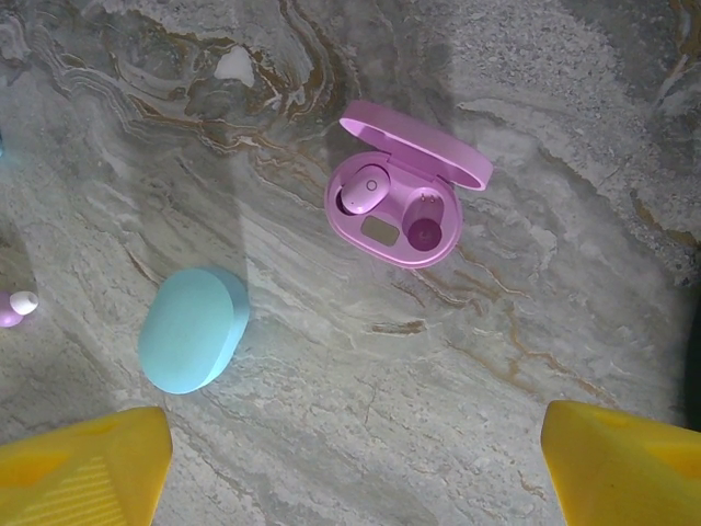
the pink earbud forward offset from fingertips along the gripper's pointing direction: 4 inches.
the pink case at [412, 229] forward offset from fingertips along the gripper's pointing direction: 4 inches.
the pink case side-to-side offset relative to the gripper: Right 1 inch.
lateral and vertical TCP move to the pink earbud: Right 0 inches and up 1 inch.
